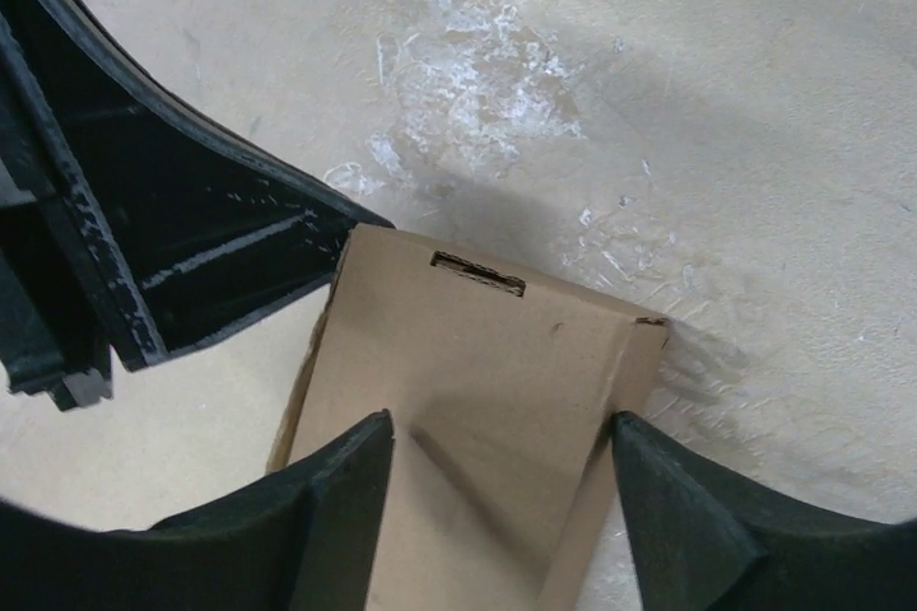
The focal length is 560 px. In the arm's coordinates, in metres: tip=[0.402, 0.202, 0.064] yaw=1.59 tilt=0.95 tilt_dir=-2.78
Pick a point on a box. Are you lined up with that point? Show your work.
Box: at (501, 357)
Going straight down, the gripper lands at: (502, 410)
Error right in the picture ≈ 0.001 m
Error up in the picture ≈ 0.014 m
Picture right, in the arm's axes = (cos(yaw), sin(yaw)) = (cos(1.59), sin(1.59)) = (-0.019, 1.000)
Picture up, in the arm's axes = (-sin(yaw), cos(yaw)) = (-1.000, -0.019)
Move = error right * picture right + error up * picture up = 0.001 * (-0.019, 1.000) + 0.014 * (-1.000, -0.019) = (-0.014, 0.001) m
Target = tip + move = (0.402, 0.202) + (-0.014, 0.001) = (0.388, 0.203) m
Length of the move = sqrt((-0.014)^2 + 0.001^2) = 0.014 m
Lined up (within 0.02 m)? 0.014 < 0.02, so yes
